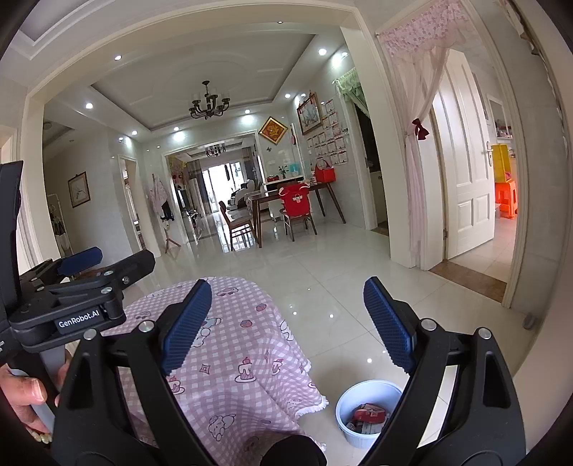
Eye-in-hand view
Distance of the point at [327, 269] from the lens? It's about 84.9 in away.
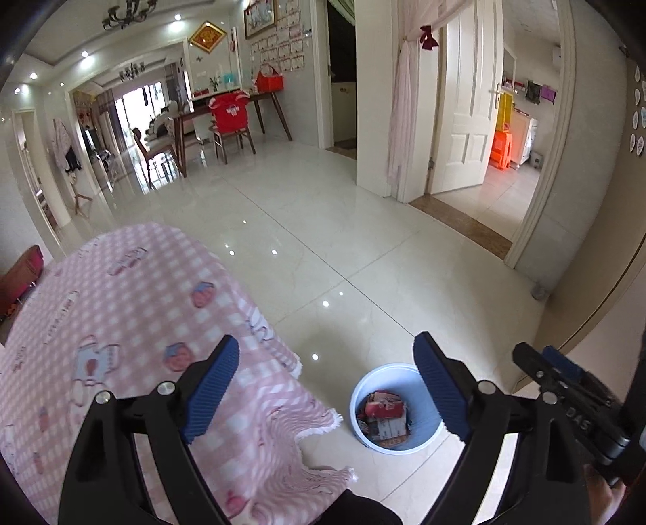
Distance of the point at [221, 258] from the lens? It's about 51.8 in away.
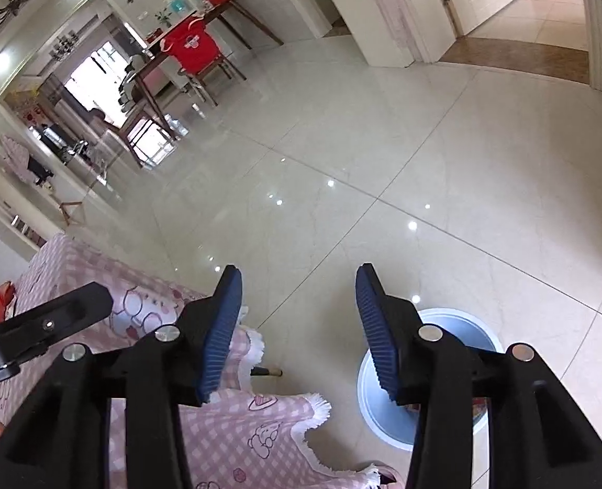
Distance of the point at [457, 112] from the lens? It's about 41.8 in away.
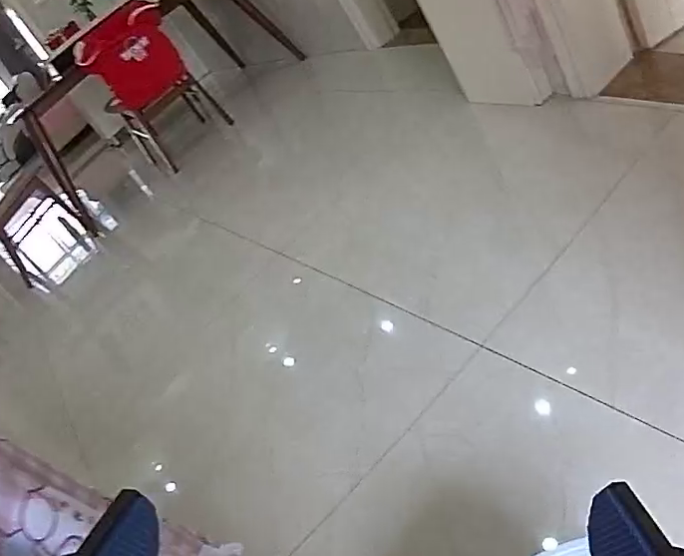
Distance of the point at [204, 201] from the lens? It's about 92.8 in away.
